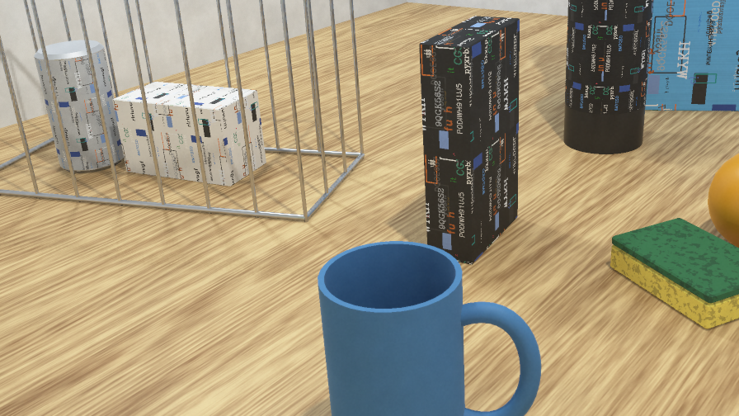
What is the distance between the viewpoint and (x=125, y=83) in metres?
1.113

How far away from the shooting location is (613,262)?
23.02 inches

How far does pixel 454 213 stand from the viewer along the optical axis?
0.598 m

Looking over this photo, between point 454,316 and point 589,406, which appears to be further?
point 589,406

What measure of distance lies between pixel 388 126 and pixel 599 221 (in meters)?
0.311

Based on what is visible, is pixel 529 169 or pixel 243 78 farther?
pixel 243 78

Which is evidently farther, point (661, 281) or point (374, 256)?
point (661, 281)

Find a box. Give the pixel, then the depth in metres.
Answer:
[181,134], 0.776 metres

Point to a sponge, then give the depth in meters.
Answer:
[682, 269], 0.532 meters

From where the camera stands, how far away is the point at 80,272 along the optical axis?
637mm

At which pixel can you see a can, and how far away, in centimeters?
(80, 105), 80.3 centimeters

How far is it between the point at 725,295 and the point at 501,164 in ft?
0.618

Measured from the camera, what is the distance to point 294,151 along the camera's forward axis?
0.840 m

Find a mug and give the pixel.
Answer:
(409, 339)

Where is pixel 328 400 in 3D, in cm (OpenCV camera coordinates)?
(-2.3, 11.1, 47.3)

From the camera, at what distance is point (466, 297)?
567mm

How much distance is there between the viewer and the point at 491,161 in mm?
607

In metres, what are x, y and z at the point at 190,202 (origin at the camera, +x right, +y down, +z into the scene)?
(-0.162, -0.005, 0.748)

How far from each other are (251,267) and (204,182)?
0.118 metres

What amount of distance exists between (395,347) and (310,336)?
7.14 inches

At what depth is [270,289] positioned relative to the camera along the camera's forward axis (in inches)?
23.42
